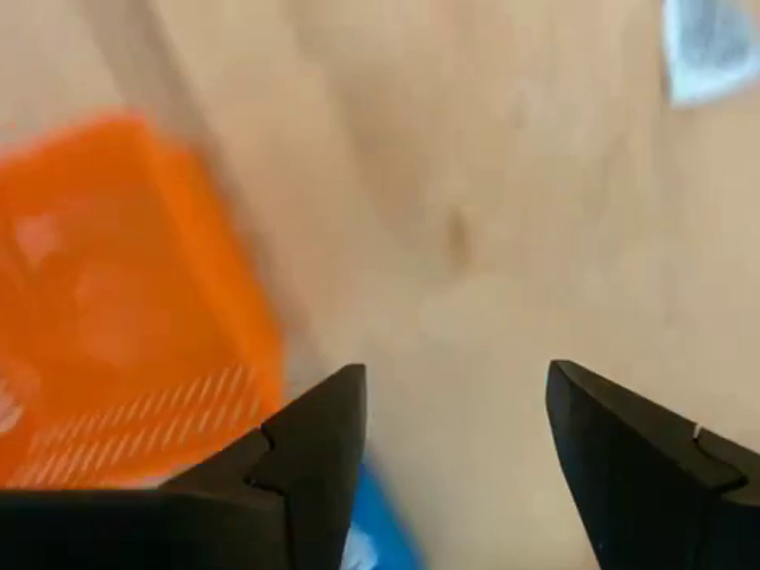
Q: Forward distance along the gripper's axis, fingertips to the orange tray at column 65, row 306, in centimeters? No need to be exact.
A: 11
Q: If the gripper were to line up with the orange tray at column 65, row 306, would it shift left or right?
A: left
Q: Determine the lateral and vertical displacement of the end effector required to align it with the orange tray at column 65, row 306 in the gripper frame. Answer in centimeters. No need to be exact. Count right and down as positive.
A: -15, 3
